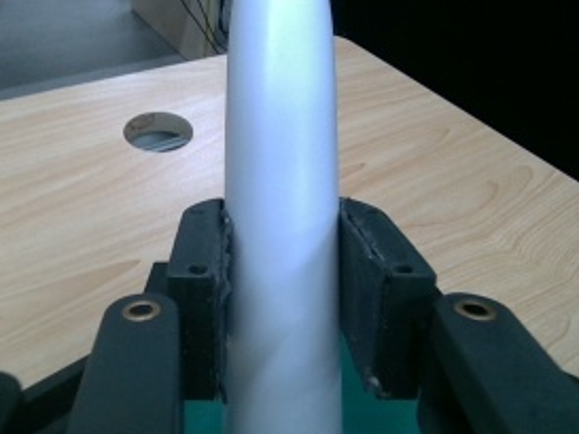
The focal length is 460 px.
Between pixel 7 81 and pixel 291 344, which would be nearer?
pixel 291 344

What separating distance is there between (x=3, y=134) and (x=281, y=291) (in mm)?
285

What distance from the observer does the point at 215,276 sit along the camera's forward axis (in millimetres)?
73

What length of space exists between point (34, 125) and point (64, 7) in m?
1.808

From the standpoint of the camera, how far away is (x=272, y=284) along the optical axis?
90 millimetres

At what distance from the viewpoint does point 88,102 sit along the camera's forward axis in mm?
331

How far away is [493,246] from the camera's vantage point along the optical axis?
0.979 ft

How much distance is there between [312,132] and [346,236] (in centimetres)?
2.2

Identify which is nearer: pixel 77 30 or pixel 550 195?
pixel 550 195

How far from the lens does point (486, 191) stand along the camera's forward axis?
338 millimetres

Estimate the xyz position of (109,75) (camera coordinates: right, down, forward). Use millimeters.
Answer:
(-595, -470, 1445)

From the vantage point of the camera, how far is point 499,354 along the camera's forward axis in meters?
0.065

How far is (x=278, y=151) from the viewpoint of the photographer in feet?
0.302

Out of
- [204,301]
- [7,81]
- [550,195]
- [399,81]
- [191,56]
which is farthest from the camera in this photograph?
[191,56]

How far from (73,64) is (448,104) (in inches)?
55.31

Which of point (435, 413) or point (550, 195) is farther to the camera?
point (550, 195)

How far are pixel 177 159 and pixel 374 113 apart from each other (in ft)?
0.576

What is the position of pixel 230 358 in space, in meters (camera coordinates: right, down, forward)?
(-0.012, 0.028, 0.092)

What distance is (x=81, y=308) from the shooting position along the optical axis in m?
0.212

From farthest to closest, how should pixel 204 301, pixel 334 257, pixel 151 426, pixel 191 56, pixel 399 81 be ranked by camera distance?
pixel 191 56
pixel 399 81
pixel 334 257
pixel 204 301
pixel 151 426

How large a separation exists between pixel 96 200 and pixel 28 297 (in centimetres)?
7.4

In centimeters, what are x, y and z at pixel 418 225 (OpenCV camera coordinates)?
(7.9, 0.5, 30.0)

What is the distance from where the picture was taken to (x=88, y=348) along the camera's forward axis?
0.199m
